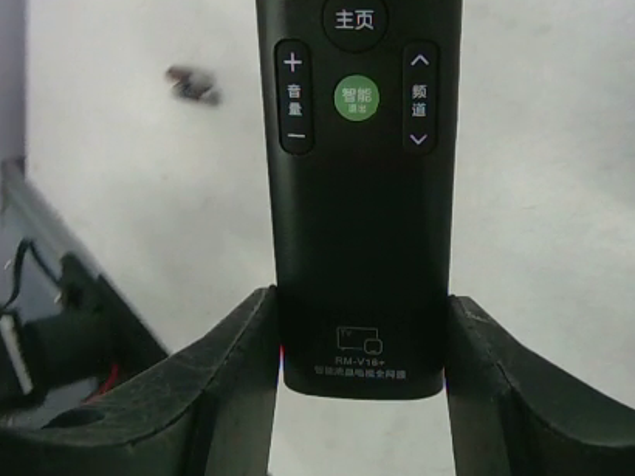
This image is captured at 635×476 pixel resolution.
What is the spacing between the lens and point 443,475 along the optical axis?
0.29m

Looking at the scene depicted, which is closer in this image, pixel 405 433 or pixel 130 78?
pixel 405 433

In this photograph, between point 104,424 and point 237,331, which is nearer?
point 104,424

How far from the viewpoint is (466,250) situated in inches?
10.05

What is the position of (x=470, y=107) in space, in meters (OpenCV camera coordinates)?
(0.062, -0.053, 0.243)

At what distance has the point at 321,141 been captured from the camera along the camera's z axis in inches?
4.87

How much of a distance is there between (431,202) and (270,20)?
4.8 centimetres

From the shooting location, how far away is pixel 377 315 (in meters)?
0.14

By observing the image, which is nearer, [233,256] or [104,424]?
[104,424]

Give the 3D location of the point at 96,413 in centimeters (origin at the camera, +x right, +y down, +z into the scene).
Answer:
(-2.7, 2.2, 7.9)

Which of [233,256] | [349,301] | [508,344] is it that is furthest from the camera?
[233,256]

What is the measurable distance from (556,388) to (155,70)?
1.315 feet

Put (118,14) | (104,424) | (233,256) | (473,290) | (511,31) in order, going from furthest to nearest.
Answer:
(118,14) > (233,256) > (473,290) > (511,31) > (104,424)

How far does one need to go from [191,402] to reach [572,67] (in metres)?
0.18

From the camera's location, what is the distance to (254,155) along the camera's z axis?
0.36m

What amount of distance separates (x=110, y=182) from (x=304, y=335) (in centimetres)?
41.8

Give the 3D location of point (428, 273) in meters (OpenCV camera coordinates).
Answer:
(0.024, 0.008, 0.131)

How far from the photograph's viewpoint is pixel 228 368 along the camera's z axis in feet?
0.32

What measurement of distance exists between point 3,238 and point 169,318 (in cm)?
39.8

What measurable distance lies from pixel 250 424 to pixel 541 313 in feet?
0.52

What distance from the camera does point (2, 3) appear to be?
0.65 meters

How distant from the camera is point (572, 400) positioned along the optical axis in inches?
3.14

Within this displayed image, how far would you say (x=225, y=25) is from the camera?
362 mm
